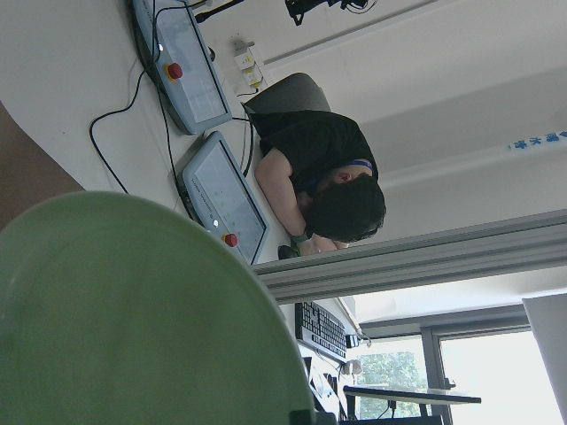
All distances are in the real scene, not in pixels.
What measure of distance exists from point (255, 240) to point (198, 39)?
1.612 ft

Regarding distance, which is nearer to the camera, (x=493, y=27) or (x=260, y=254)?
(x=260, y=254)

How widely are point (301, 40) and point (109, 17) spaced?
1653 millimetres

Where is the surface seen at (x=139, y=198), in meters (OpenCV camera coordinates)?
(-0.062, -0.007, 0.178)

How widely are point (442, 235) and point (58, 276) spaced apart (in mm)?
382

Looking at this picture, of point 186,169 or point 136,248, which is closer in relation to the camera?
point 136,248

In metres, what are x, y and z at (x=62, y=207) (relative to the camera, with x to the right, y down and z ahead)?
(-0.096, -0.003, 0.178)

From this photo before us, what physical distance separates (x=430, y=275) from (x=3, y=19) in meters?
0.626

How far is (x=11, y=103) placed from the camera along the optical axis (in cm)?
51.9

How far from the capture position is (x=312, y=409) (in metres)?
0.161

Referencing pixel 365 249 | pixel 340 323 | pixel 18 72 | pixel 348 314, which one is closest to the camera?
pixel 365 249

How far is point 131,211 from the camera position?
0.589ft

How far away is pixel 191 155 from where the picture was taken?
882 mm

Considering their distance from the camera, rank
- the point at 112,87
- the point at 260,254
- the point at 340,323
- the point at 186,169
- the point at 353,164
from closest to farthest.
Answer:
the point at 112,87, the point at 186,169, the point at 260,254, the point at 353,164, the point at 340,323

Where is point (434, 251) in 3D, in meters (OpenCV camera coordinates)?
(0.162, 0.040, 0.444)

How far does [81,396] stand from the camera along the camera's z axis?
0.185m

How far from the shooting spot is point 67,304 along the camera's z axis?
0.616 feet

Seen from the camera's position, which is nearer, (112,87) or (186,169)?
(112,87)

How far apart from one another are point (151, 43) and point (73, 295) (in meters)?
0.715

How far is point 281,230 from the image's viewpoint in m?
1.255

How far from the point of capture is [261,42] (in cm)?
225.0

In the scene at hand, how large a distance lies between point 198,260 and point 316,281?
1.127 ft

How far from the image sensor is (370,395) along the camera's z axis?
105.7 centimetres
